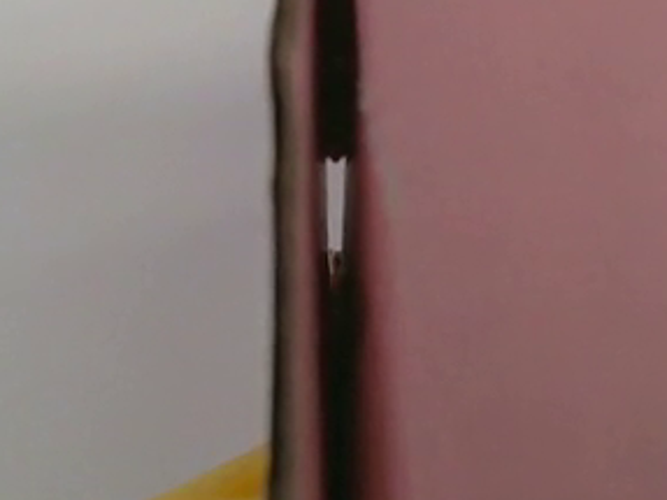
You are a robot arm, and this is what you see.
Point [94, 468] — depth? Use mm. Approximately 217 mm.
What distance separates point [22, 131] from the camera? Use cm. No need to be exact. Approximately 26 cm.
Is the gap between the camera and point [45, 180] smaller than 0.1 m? No.
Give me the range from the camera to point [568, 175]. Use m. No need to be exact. Approximately 0.06 m.
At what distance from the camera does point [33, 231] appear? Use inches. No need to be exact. Approximately 10 in.
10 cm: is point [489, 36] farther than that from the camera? No.
